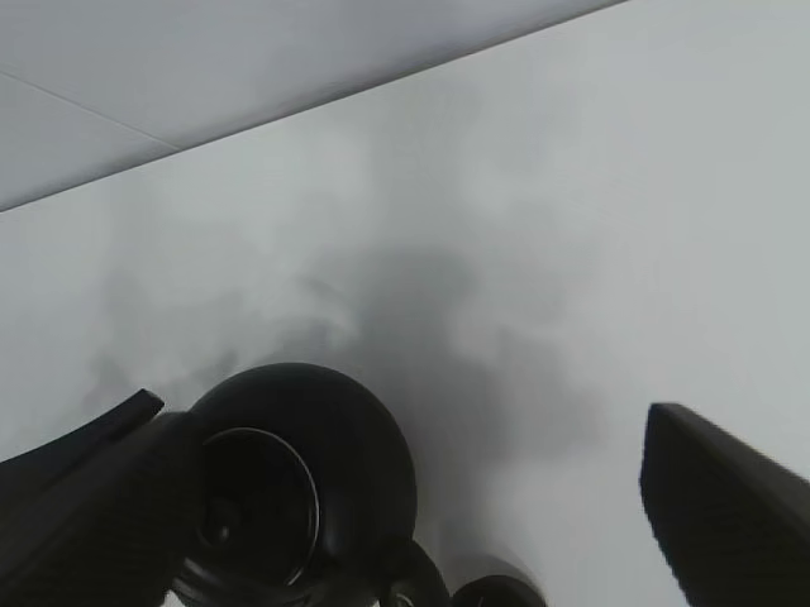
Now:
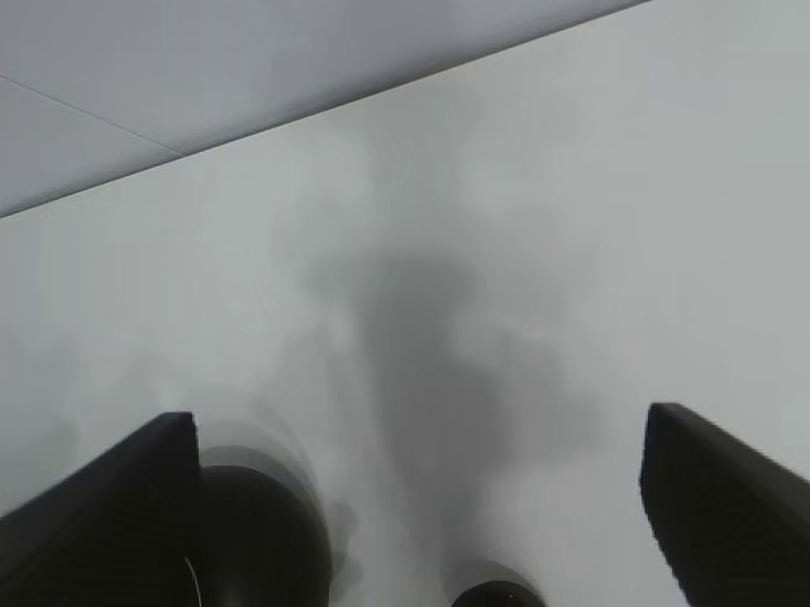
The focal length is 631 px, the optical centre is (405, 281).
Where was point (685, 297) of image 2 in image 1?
[683, 294]
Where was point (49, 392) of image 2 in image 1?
[50, 387]
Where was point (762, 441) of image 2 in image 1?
[760, 438]
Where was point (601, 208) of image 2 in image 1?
[600, 203]
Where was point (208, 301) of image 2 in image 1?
[207, 296]
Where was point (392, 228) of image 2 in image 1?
[391, 223]
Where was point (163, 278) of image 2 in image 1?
[162, 273]
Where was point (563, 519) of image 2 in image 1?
[561, 514]
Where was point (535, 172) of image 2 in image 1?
[534, 167]
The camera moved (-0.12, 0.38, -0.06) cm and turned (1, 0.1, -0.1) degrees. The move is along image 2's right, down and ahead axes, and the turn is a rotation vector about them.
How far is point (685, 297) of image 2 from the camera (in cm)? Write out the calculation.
In image 1: (683, 294)
Lens distortion: small
Corrected for the turn = (683, 294) rotated by (-1, -0.1, 0.1) degrees = (682, 305)
Shift in y = 305 - 297 = 8 px, too small to triangulate
Depth ≈ 31.9 cm
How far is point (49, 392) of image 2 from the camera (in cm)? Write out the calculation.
In image 1: (50, 387)
Lens distortion: small
Corrected for the turn = (50, 387) rotated by (-1, -0.1, 0.1) degrees = (47, 398)
Shift in y = 398 - 392 = 6 px, too small to triangulate
Depth ≈ 51.0 cm
